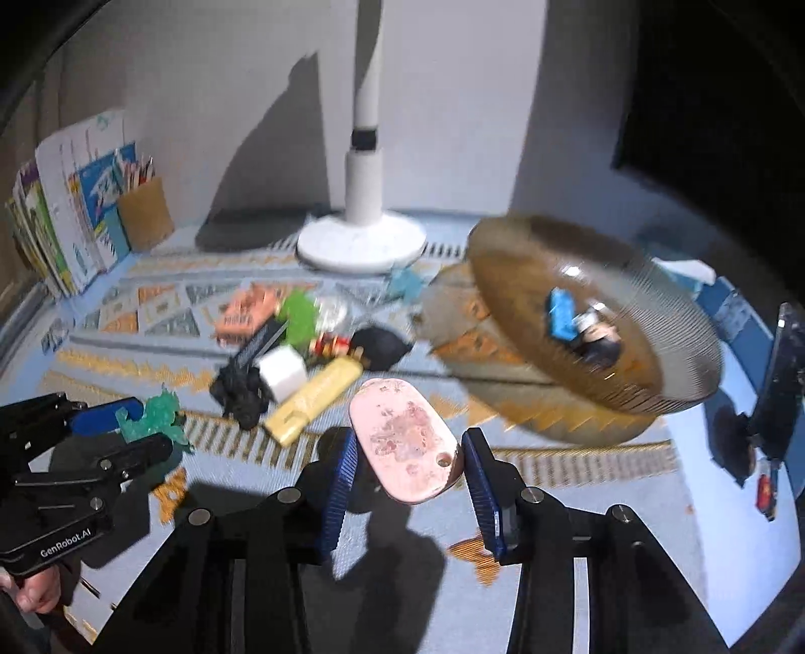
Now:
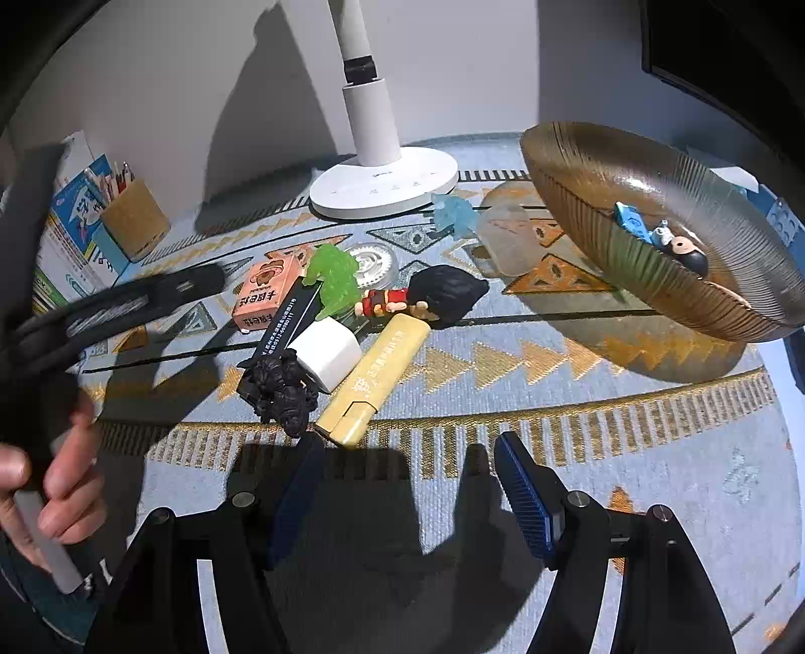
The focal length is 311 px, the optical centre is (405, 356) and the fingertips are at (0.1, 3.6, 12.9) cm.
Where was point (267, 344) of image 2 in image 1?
[239, 358]
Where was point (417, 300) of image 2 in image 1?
[356, 348]
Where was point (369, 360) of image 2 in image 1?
[310, 386]
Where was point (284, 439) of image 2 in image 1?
[237, 431]
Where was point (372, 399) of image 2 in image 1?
[307, 414]
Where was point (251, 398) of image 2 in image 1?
[218, 395]
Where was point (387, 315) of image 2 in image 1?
[331, 356]
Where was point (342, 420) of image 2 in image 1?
[282, 424]
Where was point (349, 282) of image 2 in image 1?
[309, 324]
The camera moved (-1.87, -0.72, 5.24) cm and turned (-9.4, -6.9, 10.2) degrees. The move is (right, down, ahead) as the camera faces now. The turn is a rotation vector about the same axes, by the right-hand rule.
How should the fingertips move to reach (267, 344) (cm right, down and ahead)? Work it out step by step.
Same point in image 1: (239, 358)
Lens distortion: too large to triangulate
Depth ≈ 16.6 cm
Right of the camera ≈ -7.9 cm
Down from the camera ≈ -0.7 cm
From the fingertips = (right, down, depth) - fingertips = (-7.9, -0.7, 16.6) - (0.1, 3.6, 12.9) = (-8.0, -4.3, 3.7) cm
Would the fingertips close on that exact spot? no
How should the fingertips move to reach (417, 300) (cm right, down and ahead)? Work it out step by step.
Same point in image 1: (356, 348)
Lens distortion: small
Without the rotation = (356, 348) rotated by (9.4, 6.9, -10.2) degrees = (388, 302)
Parallax in x = 388 - 417 = -29 px
Pixels from centre = 388 - 405 = -17 px
Depth = (focal length × move right - pixels from centre × move ahead) / parallax = (311 × (-1.87) - (-17) × 5.24) / (-29) = (-581.57 - (-89.08)) / (-29) = -492.49 / (-29) = 17.0 cm
Right of the camera = (x - centre x) × depth / focal length = (417 - 405) × 17.0 / 311 = 0.7 cm
Down from the camera = (y - centre y) × depth / focal length = (300 - 356) × 17.0 / 311 = -3.1 cm
From the fingertips = (right, down, depth) - fingertips = (0.7, -3.1, 17.0) - (0.1, 3.6, 12.9) = (0.6, -6.7, 4.1) cm
Would the fingertips close on that exact spot? no
